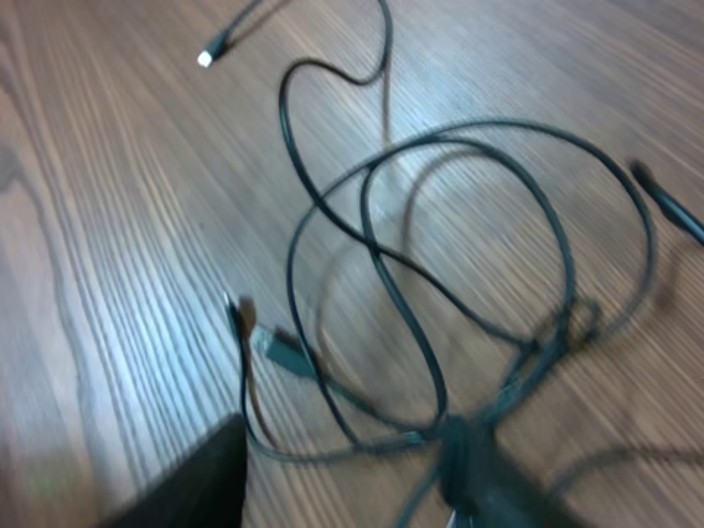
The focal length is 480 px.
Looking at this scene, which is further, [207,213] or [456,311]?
[207,213]

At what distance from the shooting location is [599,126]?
23.5 centimetres

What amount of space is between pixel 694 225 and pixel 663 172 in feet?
0.093

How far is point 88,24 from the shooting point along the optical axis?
404 millimetres

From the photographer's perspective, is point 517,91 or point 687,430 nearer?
point 687,430

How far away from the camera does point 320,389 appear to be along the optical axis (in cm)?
25.5

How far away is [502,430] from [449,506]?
0.043 meters

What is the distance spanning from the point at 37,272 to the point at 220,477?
14.15 inches

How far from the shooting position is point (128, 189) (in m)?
0.340

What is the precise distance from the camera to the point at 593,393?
0.210 meters

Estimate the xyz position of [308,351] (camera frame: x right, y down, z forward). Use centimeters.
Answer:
(-2.4, 4.8, 26.0)

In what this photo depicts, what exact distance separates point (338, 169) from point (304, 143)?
0.102ft

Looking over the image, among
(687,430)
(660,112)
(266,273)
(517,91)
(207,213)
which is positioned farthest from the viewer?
(207,213)

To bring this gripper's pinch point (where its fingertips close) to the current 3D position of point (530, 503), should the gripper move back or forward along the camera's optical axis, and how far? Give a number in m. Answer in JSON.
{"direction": "back", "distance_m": 0.034}

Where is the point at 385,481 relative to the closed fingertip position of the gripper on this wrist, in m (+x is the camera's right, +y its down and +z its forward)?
(0.016, 0.072, 0.138)

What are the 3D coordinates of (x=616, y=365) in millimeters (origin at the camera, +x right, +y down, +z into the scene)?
(117, 45, 209)

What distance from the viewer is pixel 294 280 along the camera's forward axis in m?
0.276

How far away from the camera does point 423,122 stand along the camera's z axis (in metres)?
0.270

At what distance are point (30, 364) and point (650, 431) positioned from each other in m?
0.382

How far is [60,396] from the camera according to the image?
1.051ft

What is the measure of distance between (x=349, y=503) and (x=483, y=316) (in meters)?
0.115

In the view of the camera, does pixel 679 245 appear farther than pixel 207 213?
No

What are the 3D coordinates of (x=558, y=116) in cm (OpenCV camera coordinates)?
(10.6, -7.6, 24.3)

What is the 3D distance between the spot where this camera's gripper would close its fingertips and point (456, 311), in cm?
15.4

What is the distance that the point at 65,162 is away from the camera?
373mm

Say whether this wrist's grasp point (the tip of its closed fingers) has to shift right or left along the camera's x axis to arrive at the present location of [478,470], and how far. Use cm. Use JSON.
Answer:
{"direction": "right", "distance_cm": 1.9}

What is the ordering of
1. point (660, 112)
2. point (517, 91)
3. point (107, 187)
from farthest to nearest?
1. point (107, 187)
2. point (517, 91)
3. point (660, 112)
